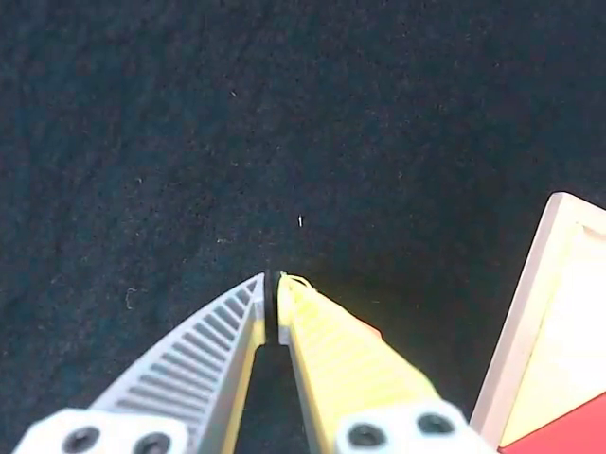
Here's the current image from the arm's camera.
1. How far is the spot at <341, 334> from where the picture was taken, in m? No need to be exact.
Roughly 0.11 meters.
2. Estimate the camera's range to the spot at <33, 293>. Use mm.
Roughly 158 millimeters.
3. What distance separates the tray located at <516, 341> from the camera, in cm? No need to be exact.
Roughly 18 centimeters.
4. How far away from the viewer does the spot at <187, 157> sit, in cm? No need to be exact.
Roughly 17 centimeters.
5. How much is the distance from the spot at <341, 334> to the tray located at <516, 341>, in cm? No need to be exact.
Roughly 11 centimeters.
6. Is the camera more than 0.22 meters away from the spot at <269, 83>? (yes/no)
No.
